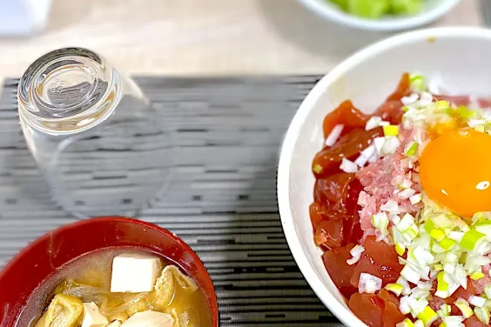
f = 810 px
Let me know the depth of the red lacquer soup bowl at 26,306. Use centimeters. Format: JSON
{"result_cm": 37.6}
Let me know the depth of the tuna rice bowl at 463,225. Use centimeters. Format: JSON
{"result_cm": 35.6}
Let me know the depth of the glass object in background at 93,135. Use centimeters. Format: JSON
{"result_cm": 43.2}
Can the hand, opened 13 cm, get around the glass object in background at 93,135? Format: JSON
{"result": true}
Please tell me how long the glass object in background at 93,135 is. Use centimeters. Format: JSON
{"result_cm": 9.7}
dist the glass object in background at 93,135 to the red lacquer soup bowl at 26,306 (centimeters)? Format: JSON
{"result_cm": 10.3}
